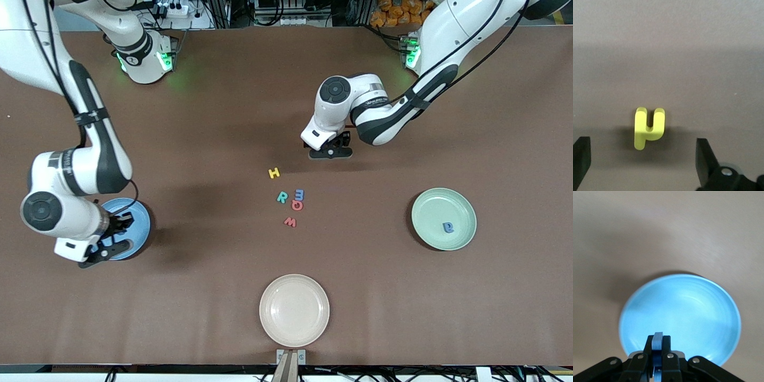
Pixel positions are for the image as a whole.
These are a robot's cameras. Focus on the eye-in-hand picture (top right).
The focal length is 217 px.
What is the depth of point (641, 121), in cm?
16.8
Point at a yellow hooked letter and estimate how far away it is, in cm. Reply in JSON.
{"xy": [647, 128], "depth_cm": 17.2}
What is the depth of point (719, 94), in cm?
16.9
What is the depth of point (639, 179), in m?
0.187
